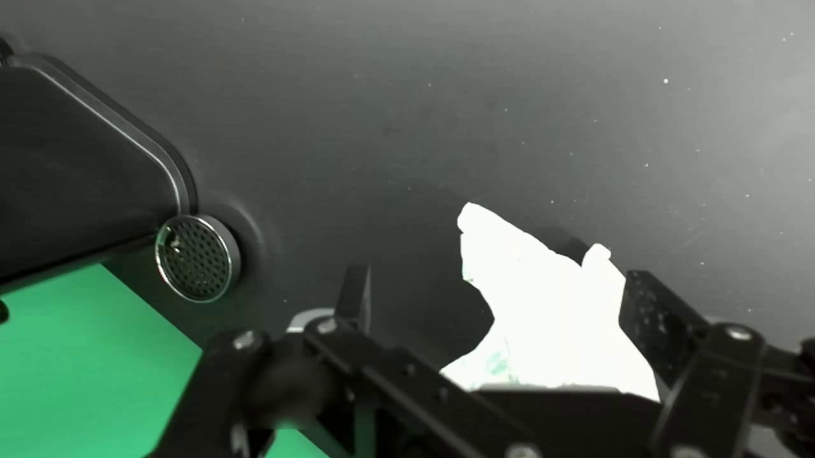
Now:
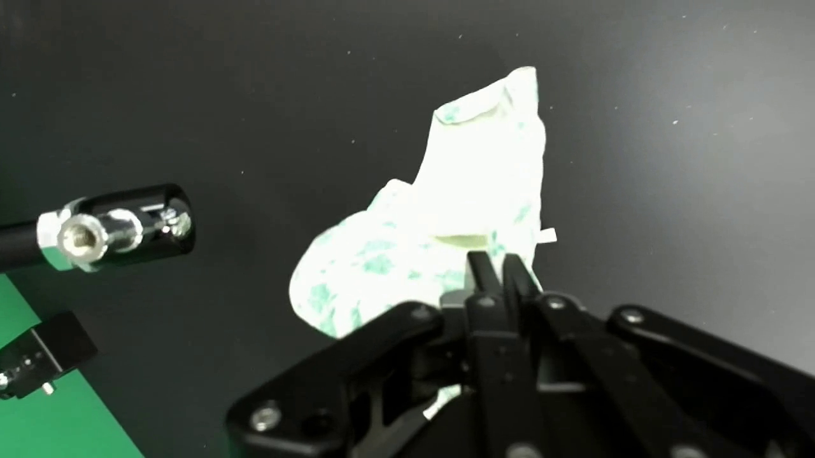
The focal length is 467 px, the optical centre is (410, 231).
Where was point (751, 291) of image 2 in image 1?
out of view
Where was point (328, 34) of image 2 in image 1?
[533, 190]
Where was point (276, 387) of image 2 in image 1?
on the gripper
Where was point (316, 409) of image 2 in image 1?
on the gripper
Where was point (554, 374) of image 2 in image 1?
on the gripper
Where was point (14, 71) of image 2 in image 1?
[286, 281]
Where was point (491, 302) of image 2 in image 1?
on the gripper
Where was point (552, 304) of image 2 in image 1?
on the gripper
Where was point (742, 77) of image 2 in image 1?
out of view
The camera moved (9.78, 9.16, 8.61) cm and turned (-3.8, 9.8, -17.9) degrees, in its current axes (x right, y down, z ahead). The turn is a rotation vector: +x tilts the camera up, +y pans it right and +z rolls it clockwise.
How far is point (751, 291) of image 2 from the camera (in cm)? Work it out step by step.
Same point in image 1: out of view, so can't triangulate
Depth ~ 28.6 cm
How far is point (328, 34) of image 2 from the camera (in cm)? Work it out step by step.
Same point in image 1: (533, 190)
Lens distortion: small
Corrected for the turn = (533, 190) rotated by (3.8, -9.8, 17.9) degrees = (463, 187)
Shift in y = 187 - 34 = 153 px
Pixels from centre = 187 - 231 = -44 px
Depth = (focal length * move down - pixels from centre * move ahead) / shift = (467 * 9.16 - (-44) * 8.61) / 153 = (4277.72 - (-378.84)) / 153 = 4656.56 / 153 = 30.4 cm
